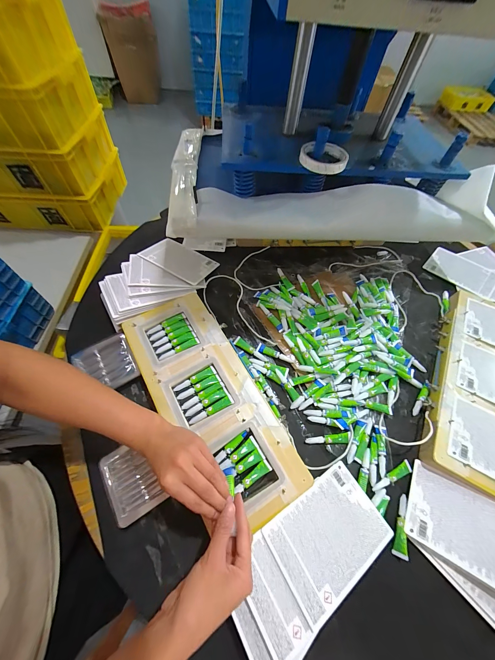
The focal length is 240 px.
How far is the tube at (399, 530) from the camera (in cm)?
37.3
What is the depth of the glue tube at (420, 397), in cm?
47.5
